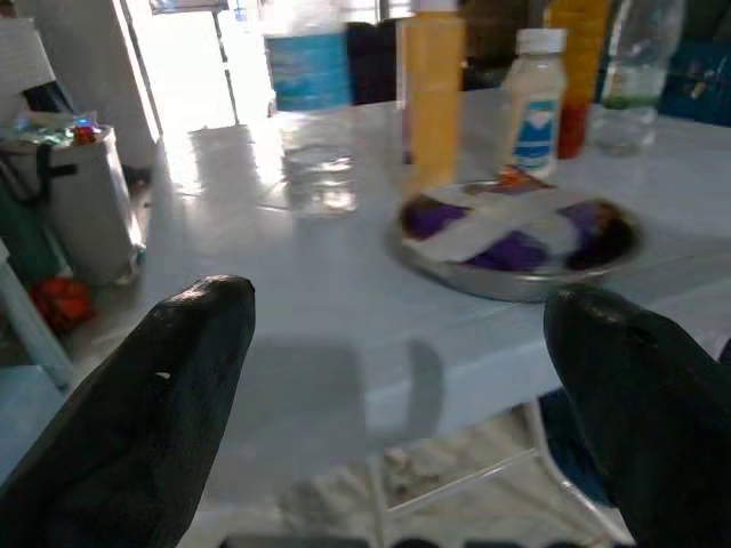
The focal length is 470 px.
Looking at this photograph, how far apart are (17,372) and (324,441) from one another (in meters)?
1.12

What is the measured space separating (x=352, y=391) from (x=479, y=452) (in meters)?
0.85

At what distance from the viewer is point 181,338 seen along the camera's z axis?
0.07 meters

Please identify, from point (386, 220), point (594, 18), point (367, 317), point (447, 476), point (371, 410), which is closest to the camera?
point (371, 410)

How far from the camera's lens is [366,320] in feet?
0.89

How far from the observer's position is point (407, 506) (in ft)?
2.89

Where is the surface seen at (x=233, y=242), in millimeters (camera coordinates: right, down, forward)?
(-111, -24, 374)

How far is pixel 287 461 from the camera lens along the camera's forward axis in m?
0.20

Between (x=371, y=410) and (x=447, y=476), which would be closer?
(x=371, y=410)

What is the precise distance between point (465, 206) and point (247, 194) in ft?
0.80

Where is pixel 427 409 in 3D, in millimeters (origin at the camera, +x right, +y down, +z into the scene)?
(28, 67, 224)

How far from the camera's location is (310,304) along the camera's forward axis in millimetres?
286

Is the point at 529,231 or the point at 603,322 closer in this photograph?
the point at 603,322

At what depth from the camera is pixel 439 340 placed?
0.822 ft

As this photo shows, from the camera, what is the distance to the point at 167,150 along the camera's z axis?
2.125ft

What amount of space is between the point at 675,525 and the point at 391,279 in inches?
9.88

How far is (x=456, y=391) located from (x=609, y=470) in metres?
0.15

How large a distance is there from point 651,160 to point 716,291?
0.28 m

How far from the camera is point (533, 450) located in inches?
36.64

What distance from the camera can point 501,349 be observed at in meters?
0.24

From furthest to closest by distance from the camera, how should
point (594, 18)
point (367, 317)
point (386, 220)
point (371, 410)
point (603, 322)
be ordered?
point (594, 18) > point (386, 220) > point (367, 317) > point (371, 410) > point (603, 322)

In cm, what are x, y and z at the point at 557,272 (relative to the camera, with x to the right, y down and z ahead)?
(10.5, 0.0, 25.7)

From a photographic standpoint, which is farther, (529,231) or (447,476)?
(447,476)
